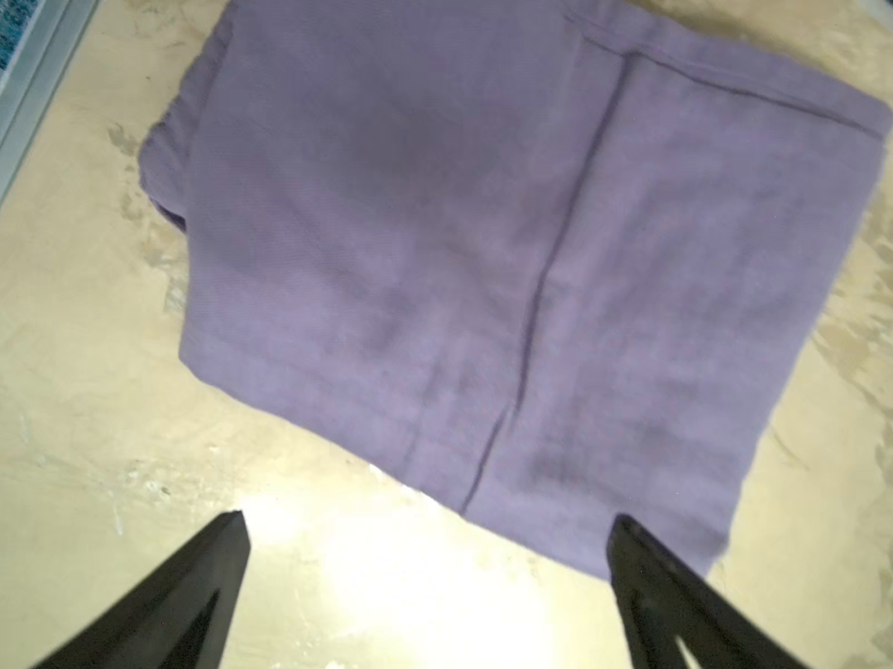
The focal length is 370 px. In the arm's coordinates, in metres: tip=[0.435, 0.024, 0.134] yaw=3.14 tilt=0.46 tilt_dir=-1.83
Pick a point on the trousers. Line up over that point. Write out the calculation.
Trousers: at (490, 261)
Going straight down, the gripper lands at: (409, 431)
Gap right in the image: about 0.041 m
Gap up in the image: about 0.079 m
Image right, in the arm's axes = (cos(yaw), sin(yaw)) = (cos(3.14), sin(3.14)) = (-1.000, 0.002)
Image up, in the arm's axes = (-sin(yaw), cos(yaw)) = (-0.002, -1.000)
Move = gap right * image right + gap up * image up = 0.041 * (-1.000, 0.002) + 0.079 * (-0.002, -1.000) = (-0.041, -0.079) m
New position = tip + move = (0.435, 0.024) + (-0.041, -0.079) = (0.394, -0.055) m
Length of the move = sqrt((-0.041)^2 + (-0.079)^2) = 0.089 m
Already lined up (within 0.02 m)? 0.089 >= 0.02, so no
